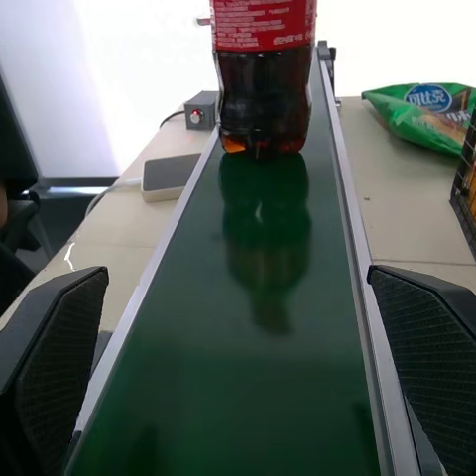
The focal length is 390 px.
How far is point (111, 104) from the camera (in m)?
0.896
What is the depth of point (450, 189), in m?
0.341
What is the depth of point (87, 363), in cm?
8.6
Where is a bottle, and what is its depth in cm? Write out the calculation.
Position in the image: (263, 74)
Edges: (218, 77), (308, 77)
Size in pixels = 308 − 218 = 90 px
Actual size ≈ 5.4 cm
Depth = focal length × actual size / size in pixels = 390 × 5.4 / 90 = 23.4 cm
